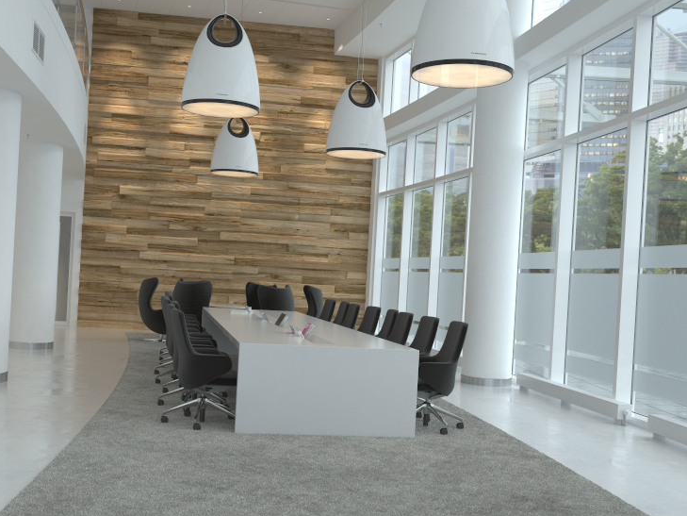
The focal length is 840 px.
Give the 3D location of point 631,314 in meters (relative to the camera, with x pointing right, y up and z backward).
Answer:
(3.01, -0.60, -8.92)

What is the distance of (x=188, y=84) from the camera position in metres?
8.97

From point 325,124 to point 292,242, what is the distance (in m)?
2.68

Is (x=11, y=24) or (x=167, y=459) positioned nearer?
(x=167, y=459)

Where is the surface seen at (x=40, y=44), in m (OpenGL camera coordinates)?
(-3.14, 2.20, -8.55)

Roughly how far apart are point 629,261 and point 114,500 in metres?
6.26

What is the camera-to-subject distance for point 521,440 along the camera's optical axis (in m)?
7.24

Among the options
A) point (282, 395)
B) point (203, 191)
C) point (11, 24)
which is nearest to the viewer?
point (282, 395)

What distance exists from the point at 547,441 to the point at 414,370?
1376 mm

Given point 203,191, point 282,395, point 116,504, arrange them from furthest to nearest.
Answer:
1. point 203,191
2. point 282,395
3. point 116,504

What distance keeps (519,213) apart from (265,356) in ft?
18.5

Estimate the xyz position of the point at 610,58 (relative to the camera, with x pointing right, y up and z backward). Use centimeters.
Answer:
(305, 229, -986)

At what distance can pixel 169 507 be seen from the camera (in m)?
4.44

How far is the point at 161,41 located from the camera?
1767 centimetres

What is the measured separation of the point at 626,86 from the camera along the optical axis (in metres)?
9.45

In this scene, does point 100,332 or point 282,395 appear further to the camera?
point 100,332

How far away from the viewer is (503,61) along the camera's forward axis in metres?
6.97

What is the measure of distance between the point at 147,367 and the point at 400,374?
4852 millimetres

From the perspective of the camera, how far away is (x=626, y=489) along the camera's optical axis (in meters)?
5.65

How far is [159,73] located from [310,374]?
1247 cm

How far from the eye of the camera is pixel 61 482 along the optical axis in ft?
15.7

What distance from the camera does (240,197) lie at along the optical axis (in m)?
17.9

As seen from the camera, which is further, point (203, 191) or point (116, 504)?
point (203, 191)
